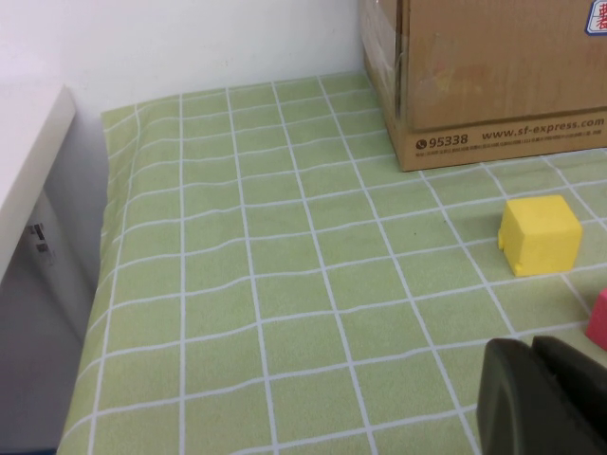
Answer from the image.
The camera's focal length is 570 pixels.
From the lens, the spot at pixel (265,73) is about 596 millimetres away.
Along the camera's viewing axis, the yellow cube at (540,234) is 338 millimetres out.
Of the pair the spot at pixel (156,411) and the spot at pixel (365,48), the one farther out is the spot at pixel (365,48).
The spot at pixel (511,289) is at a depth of 351 millimetres.
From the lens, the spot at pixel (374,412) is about 295 millimetres away.
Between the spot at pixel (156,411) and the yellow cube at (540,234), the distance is 239 millimetres.
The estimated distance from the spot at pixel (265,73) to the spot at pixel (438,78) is 246 millimetres.
